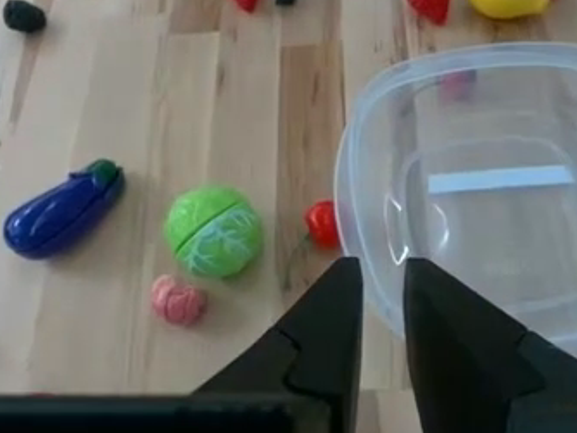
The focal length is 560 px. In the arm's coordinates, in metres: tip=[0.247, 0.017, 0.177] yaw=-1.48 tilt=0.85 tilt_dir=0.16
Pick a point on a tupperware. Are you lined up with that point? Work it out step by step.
Tupperware: pixel (355, 219)
Spot straight below the gripper: (394, 411)
Error right in the picture ≈ -0.020 m
Error up in the picture ≈ 0.104 m
Picture right, in the arm's axes = (cos(yaw), sin(yaw)) = (cos(-1.48), sin(-1.48)) = (0.091, -0.996)
Picture up, in the arm's axes = (-sin(yaw), cos(yaw)) = (0.996, 0.091)
Move = error right × picture right + error up × picture up = -0.020 × (0.091, -0.996) + 0.104 × (0.996, 0.091) = (0.102, 0.029) m
Goal = tip + move = (0.247, 0.017) + (0.102, 0.029) = (0.349, 0.046) m
Distance to move = √(0.102² + 0.029²) = 0.106 m
Lined up (within 0.02 m)? 0.106 ≥ 0.02, so no
